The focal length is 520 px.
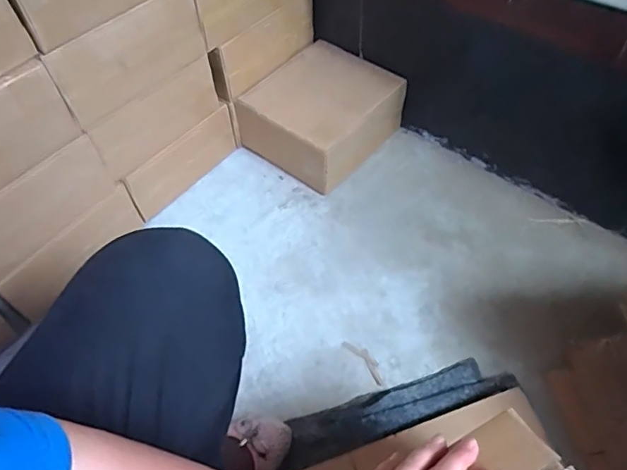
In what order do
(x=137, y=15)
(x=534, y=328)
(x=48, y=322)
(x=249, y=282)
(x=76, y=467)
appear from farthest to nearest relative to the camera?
(x=249, y=282) → (x=534, y=328) → (x=137, y=15) → (x=48, y=322) → (x=76, y=467)

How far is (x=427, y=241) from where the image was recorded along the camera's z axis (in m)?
0.963

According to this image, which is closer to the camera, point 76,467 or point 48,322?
point 76,467

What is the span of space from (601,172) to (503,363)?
39.6 cm

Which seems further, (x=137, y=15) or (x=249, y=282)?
(x=249, y=282)

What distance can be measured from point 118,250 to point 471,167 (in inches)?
31.67

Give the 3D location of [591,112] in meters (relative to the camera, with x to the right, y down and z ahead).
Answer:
(0.476, -0.210, 0.891)

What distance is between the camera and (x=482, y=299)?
87.9 centimetres

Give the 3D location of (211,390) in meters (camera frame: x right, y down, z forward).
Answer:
(-0.081, 0.123, 0.408)

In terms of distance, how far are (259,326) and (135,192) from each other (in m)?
0.336

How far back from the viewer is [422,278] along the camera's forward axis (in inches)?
35.95

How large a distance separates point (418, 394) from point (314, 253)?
32.0cm

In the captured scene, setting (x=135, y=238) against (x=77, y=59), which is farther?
(x=77, y=59)

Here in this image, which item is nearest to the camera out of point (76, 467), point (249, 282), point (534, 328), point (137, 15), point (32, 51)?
point (76, 467)

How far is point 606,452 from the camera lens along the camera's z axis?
73.6 centimetres

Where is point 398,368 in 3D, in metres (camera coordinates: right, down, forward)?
(0.134, 0.212, 0.819)

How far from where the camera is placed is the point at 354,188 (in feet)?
3.395

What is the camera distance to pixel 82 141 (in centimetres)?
79.1

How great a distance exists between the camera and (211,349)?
0.403 m

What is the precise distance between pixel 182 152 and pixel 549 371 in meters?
0.735

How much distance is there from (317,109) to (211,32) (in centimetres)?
24.2

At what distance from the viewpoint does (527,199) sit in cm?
99.5

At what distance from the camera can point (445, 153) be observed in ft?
3.502
